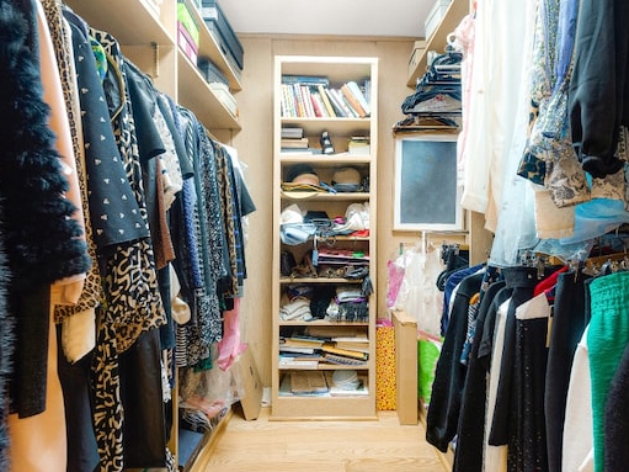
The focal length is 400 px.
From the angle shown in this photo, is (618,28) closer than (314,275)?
Yes

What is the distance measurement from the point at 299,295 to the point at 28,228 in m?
1.83

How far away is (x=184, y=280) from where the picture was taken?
1.19 metres

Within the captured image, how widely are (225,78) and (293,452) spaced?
2.02 metres

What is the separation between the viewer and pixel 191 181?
4.00 ft

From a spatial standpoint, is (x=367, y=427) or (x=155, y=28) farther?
(x=367, y=427)

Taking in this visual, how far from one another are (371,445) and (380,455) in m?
0.09

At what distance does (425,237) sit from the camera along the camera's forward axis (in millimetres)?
2145

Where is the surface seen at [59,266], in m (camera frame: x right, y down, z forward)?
(-0.36, 0.04, 0.59)

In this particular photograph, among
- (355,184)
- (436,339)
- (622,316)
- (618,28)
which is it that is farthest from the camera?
(355,184)

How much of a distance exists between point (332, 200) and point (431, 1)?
1216 millimetres

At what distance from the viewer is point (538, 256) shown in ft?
3.41

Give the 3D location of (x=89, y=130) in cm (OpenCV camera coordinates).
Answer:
(-40, -19, 74)

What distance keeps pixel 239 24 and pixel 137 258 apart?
2078 millimetres

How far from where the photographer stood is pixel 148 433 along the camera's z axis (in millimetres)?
914

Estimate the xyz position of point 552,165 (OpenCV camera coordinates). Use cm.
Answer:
(44, -13, 72)

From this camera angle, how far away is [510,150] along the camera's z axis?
1.00 meters

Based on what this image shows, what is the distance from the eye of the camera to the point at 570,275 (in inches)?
33.6

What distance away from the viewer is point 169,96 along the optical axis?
1.36m

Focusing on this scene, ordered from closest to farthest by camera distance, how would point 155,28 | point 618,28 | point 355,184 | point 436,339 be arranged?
point 618,28 → point 155,28 → point 436,339 → point 355,184

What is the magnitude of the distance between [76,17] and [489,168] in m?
1.03

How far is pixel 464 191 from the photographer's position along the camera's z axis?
1.16 m

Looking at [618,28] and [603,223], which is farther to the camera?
[603,223]
